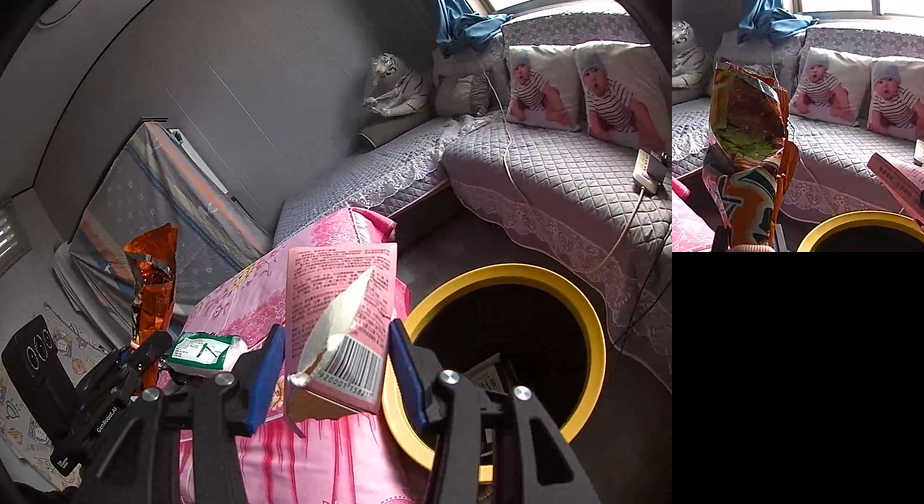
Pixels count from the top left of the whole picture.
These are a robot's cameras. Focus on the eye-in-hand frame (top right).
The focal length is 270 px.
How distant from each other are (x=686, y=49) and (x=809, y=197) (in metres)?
1.45

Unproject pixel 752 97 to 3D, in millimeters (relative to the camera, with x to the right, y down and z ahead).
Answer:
(-20, -13, 120)

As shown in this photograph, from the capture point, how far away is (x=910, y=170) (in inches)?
8.18

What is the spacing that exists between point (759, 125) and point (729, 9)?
2.58 m

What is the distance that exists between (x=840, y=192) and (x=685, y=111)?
1.11 metres

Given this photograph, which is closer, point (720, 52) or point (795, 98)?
point (795, 98)

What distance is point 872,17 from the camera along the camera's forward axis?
1.78 meters

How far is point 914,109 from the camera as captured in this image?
1.10 m

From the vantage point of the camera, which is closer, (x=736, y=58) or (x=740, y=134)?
(x=740, y=134)

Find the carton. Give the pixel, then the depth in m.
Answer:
[909,199], 0.194 m

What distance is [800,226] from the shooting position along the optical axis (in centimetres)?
113.8

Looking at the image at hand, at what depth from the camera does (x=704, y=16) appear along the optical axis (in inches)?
85.57

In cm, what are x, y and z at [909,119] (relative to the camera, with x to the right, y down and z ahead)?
(48.4, -4.2, 111.0)

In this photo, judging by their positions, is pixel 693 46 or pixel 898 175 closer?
pixel 898 175

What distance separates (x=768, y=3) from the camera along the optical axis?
1.88m

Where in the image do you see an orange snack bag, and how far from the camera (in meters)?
[749, 194], 0.097 meters

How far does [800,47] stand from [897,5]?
0.77 metres

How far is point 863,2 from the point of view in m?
1.83

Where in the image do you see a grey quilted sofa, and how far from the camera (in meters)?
[861, 150], 0.990 meters

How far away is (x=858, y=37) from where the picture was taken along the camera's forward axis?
1471 mm
